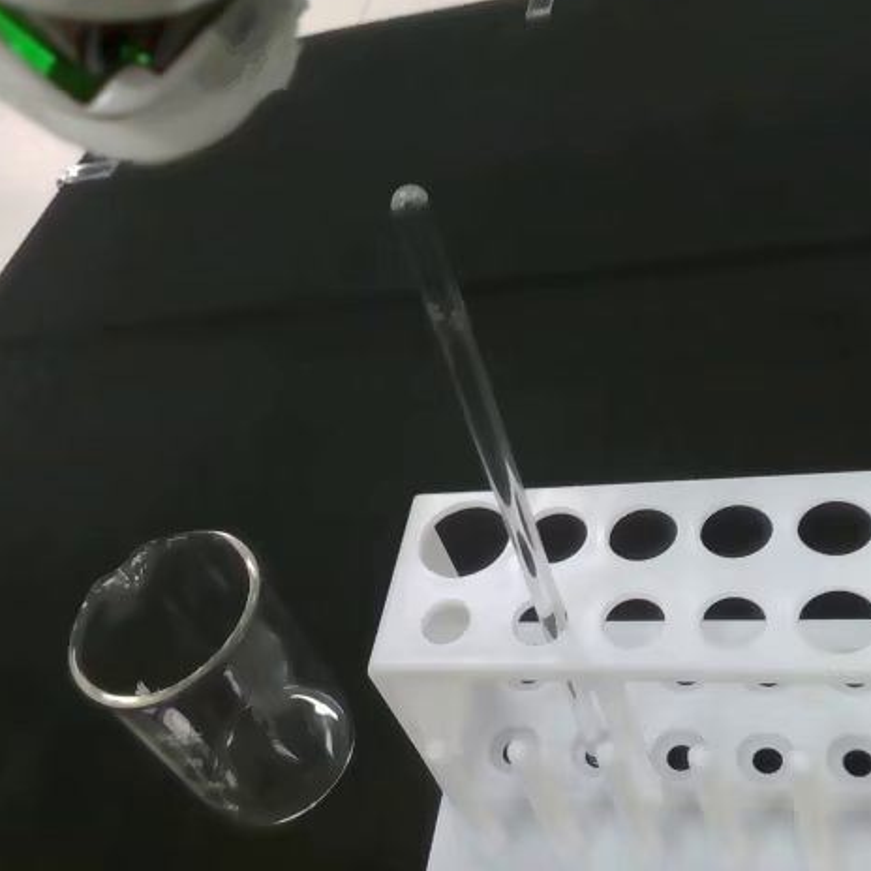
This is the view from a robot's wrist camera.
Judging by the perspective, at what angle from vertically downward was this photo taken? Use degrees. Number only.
48
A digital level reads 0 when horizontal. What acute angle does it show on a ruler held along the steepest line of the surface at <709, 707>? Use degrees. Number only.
1
